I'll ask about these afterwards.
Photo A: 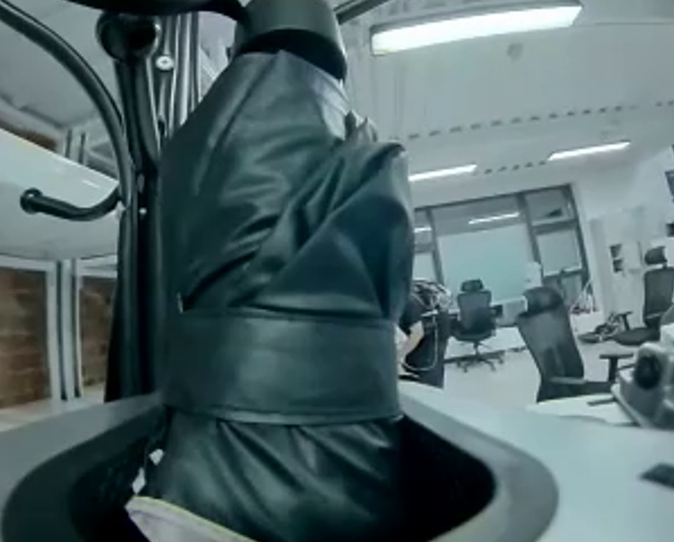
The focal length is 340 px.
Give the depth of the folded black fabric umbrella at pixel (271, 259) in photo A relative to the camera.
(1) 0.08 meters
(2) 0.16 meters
1
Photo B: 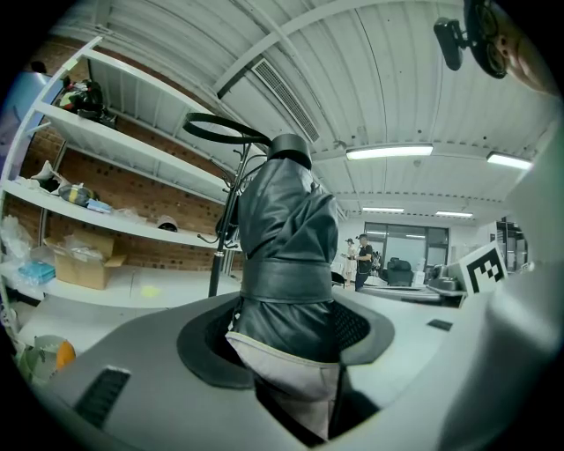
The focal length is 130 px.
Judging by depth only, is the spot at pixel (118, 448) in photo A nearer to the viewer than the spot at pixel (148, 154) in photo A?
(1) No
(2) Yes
2
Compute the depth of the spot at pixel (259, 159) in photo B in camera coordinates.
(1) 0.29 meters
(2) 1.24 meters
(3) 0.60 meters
2
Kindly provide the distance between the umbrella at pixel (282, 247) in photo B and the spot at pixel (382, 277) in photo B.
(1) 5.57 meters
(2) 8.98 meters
1
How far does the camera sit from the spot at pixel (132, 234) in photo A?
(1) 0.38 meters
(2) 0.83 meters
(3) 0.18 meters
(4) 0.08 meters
3
